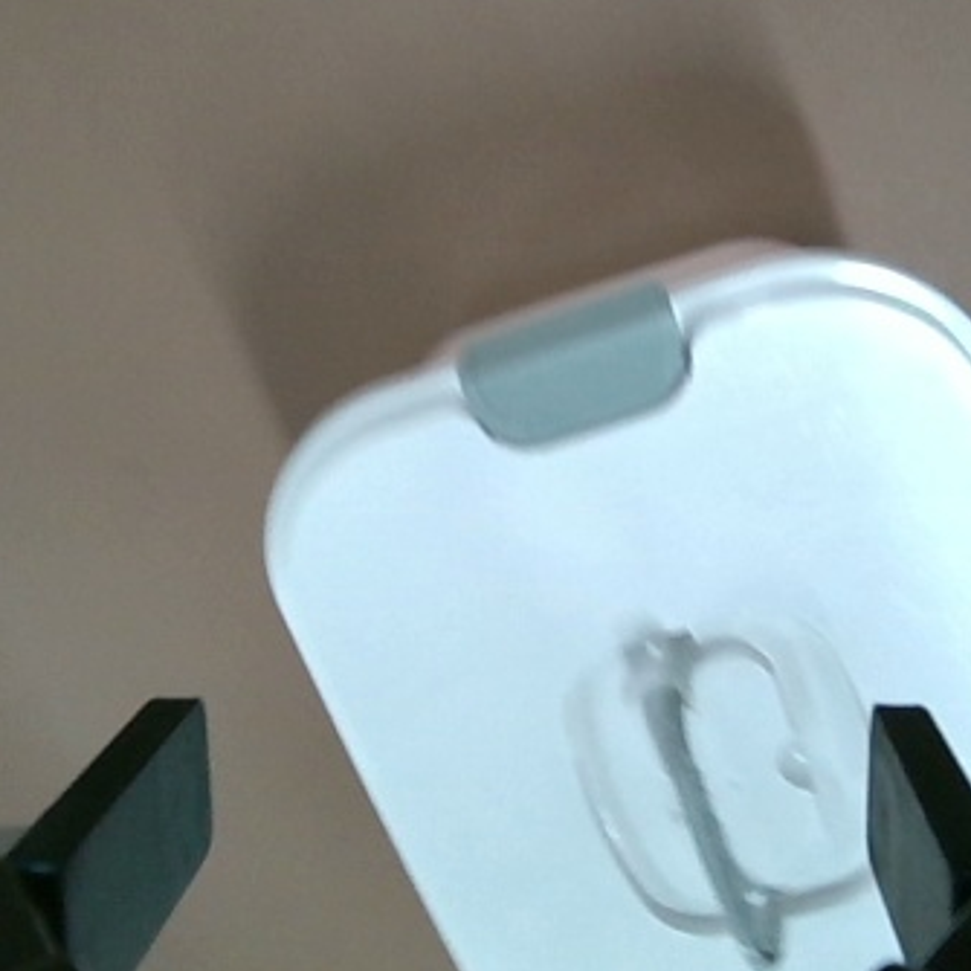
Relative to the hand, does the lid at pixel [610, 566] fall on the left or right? right
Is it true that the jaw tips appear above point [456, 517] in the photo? no
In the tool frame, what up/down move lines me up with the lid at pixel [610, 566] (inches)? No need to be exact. 1 in down
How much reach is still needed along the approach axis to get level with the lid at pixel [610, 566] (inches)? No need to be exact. 7 in
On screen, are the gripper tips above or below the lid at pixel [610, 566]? below
